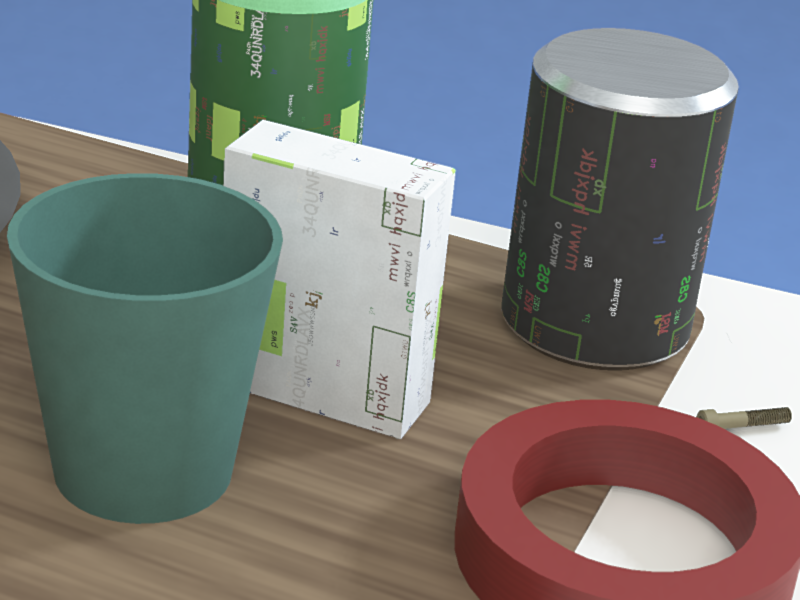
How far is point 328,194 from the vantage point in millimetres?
564

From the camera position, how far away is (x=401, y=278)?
567 millimetres

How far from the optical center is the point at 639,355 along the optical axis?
0.642 m

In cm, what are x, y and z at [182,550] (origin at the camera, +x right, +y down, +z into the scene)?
(-6.7, 7.7, 53.4)

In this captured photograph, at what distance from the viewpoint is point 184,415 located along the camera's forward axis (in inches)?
20.51

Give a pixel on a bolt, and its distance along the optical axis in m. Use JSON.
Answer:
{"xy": [746, 417], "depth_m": 0.619}

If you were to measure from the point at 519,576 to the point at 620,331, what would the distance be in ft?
0.503

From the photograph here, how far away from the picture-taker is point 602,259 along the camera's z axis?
62.1 centimetres

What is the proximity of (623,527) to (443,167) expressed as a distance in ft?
0.432

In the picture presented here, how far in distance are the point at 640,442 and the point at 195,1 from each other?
21.9cm

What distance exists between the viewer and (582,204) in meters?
0.614

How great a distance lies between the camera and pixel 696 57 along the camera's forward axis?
631 millimetres

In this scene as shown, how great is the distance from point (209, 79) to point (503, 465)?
179mm

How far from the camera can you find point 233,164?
22.57 inches

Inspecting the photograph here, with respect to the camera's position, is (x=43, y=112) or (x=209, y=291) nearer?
(x=209, y=291)

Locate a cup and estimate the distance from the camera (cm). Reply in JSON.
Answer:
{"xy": [143, 358], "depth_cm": 50.3}

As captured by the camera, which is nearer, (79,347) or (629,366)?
(79,347)

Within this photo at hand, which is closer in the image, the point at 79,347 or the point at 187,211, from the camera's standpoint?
the point at 79,347

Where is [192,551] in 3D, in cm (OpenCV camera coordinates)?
(-6.4, 7.7, 53.4)
